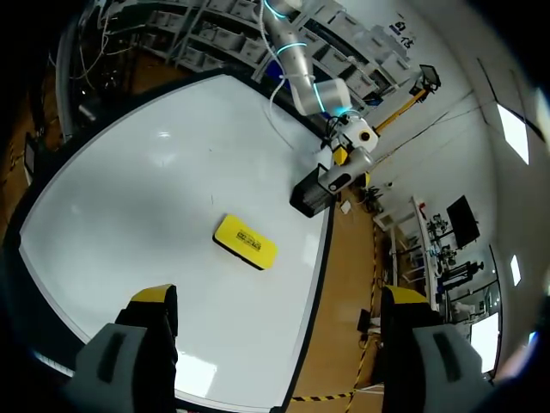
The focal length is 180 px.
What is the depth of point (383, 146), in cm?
215.4
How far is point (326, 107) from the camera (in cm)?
48.4
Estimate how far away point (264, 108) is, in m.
0.58
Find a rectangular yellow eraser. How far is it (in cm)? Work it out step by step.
Location: (234, 236)
Edge pixels: (219, 225), (273, 261)
Size in pixels = √((273 − 219)² + (261 − 225)²) = 65 px
Actual size ≈ 10.9 cm
Depth = focal length × actual size ÷ size in pixels = 180 × 10.9 ÷ 65 = 30.2 cm
